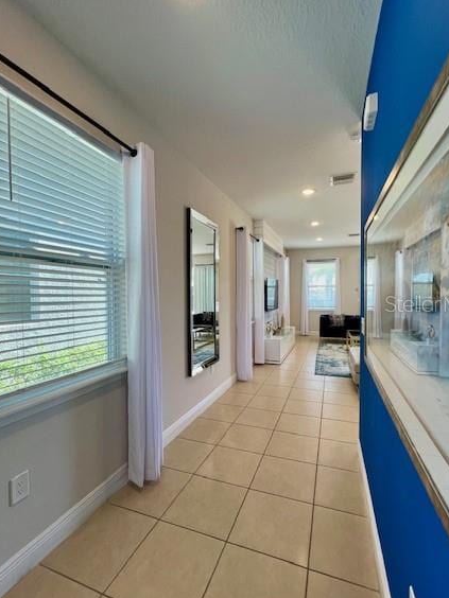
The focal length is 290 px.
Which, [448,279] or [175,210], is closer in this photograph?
[448,279]

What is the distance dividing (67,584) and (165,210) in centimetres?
233

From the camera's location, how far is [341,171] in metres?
3.04

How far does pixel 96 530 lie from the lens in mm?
1583

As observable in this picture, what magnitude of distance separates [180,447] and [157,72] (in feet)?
8.72

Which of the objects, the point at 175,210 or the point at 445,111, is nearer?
the point at 445,111

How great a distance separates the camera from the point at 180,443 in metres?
2.48

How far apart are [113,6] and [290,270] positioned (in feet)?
26.4

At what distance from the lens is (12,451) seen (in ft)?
4.32

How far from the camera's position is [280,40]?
1520 millimetres

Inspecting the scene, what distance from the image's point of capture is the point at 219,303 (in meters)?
3.57

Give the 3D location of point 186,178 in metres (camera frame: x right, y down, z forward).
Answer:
(-0.36, -1.14, 2.79)

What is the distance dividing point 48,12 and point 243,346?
3.61m

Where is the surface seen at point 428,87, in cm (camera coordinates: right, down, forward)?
(51, -53, 73)

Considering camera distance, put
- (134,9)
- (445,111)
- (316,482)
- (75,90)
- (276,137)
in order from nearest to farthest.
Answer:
(445,111) → (134,9) → (75,90) → (316,482) → (276,137)

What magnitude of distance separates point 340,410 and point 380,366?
209 cm

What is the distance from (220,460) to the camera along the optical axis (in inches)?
87.4

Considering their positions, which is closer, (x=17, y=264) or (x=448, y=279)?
(x=448, y=279)

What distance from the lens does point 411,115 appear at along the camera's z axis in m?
0.88

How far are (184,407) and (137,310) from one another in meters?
1.32

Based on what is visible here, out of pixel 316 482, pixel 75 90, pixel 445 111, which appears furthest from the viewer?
pixel 316 482

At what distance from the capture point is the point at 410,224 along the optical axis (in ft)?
2.90

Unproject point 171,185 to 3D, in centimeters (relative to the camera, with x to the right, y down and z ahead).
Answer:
(-46, -99, 256)
